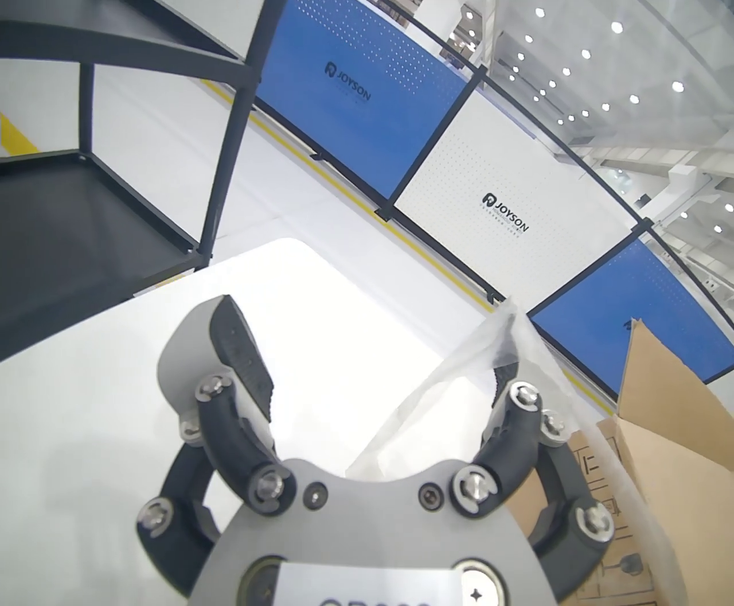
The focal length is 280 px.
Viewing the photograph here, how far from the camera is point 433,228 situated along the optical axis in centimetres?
220.6

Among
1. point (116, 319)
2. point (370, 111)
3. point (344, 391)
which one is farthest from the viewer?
point (370, 111)

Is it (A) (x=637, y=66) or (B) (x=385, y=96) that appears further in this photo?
(A) (x=637, y=66)

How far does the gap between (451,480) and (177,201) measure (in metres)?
1.45

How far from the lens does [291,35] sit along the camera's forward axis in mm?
1834

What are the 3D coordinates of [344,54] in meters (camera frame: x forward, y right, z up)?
(1.794, -0.210, 1.699)

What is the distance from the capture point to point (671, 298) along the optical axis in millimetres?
1827

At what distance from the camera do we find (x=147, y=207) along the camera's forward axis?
0.53 meters

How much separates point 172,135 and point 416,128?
149.5cm

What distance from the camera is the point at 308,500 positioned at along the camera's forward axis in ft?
0.20

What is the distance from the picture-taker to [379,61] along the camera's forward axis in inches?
69.12

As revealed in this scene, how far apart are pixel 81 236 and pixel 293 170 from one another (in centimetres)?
173.5

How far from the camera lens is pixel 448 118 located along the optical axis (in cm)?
179.5

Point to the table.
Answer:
(85, 390)

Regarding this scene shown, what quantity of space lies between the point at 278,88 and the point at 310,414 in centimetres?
260.1

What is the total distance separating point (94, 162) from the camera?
51.4 centimetres

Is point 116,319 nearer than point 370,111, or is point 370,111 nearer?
point 116,319

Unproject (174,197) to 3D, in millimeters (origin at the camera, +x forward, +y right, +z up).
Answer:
(1132, -860, 452)
